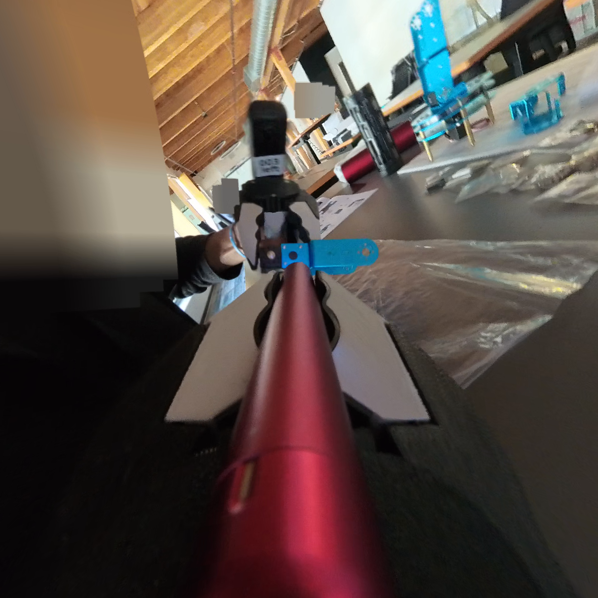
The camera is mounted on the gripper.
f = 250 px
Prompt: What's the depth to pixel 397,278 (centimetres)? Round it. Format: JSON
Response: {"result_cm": 28}

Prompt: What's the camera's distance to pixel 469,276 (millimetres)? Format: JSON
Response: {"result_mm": 217}

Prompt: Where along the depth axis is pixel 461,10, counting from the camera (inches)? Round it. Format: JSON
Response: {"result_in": 142}

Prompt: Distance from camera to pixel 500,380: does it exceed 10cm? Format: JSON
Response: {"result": true}

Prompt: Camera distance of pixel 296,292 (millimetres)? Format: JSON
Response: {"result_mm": 104}

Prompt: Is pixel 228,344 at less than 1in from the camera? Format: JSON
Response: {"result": false}

